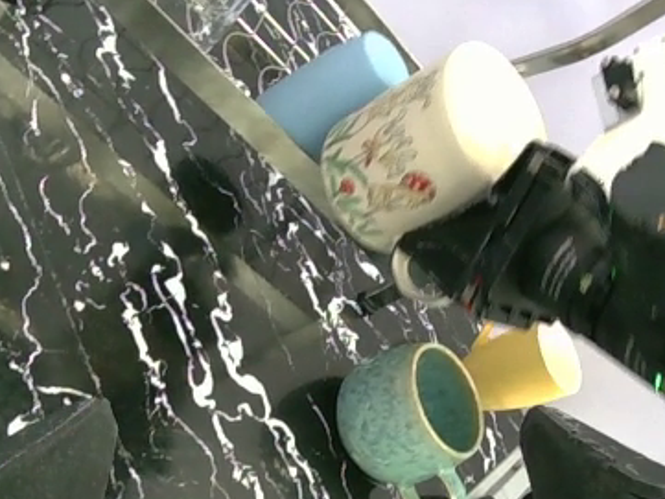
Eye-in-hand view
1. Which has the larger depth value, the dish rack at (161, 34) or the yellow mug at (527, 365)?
yellow mug
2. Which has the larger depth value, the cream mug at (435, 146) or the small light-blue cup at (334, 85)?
small light-blue cup
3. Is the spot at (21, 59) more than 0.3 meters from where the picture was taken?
yes
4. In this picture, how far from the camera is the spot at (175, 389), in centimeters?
46.4
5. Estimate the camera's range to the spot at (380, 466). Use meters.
0.536
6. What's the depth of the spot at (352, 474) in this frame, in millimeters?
557
